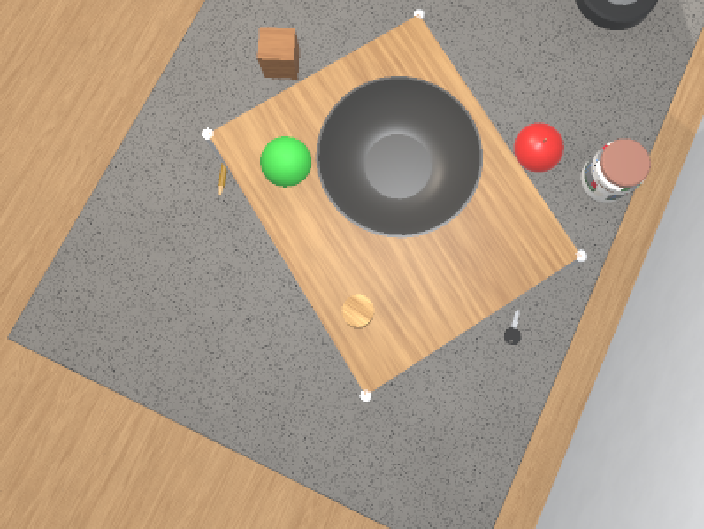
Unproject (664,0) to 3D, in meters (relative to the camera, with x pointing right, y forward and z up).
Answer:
(0.469, 1.098, 0.395)

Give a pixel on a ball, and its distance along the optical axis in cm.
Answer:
(285, 161), 83.1 cm

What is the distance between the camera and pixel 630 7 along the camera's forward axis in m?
1.061

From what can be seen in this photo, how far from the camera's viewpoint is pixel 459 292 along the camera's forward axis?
865 millimetres

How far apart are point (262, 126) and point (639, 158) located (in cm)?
48.3

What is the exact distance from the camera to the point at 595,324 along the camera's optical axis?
1.727m

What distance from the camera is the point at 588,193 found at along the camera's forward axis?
105.6 centimetres

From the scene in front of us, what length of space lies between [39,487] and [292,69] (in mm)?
1137

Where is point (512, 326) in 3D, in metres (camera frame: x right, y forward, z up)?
(0.217, 1.041, -0.084)

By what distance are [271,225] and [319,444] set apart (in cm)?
32.1

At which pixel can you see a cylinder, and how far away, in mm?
[358, 312], 832 mm

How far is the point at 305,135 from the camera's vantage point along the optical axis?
0.892m

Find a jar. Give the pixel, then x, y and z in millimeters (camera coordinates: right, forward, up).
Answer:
[616,170], at (341, 965, 120)

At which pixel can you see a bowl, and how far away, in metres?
(398, 156), 0.882 metres

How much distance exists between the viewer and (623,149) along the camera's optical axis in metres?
0.969

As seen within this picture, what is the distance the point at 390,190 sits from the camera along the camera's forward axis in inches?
34.53

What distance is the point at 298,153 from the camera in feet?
2.742
